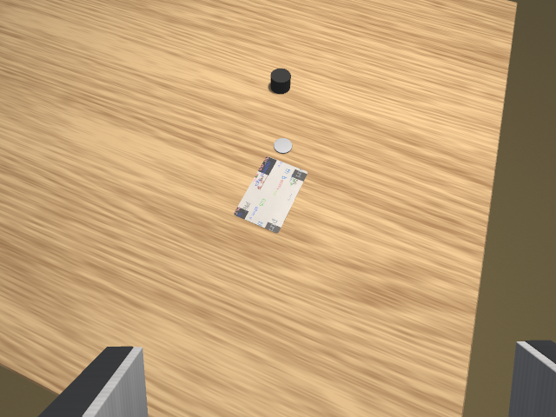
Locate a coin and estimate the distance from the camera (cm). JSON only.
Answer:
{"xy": [282, 146], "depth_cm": 40.0}

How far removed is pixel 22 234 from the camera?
0.345 meters

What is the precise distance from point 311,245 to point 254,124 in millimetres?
174

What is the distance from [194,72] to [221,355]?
36.5cm

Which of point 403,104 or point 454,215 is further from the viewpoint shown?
point 403,104

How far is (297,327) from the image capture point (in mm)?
309

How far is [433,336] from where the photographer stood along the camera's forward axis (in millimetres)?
308

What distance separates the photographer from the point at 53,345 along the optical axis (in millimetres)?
299

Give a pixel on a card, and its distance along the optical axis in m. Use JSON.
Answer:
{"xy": [271, 194], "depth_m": 0.372}

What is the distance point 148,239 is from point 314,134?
23.1 centimetres

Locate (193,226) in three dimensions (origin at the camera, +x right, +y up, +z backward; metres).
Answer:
(-0.091, -0.019, -0.353)

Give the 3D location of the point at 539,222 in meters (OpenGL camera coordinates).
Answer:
(0.923, -0.051, -1.157)

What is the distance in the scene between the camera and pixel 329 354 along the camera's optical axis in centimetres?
29.9

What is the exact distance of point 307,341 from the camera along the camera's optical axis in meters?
0.304

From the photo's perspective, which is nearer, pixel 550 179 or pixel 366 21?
pixel 366 21

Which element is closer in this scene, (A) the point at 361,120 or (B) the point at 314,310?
(B) the point at 314,310

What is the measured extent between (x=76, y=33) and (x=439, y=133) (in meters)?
0.534

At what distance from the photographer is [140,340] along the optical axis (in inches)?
11.90

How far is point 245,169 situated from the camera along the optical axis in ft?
1.268

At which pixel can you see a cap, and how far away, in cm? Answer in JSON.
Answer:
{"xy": [281, 81], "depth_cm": 42.4}
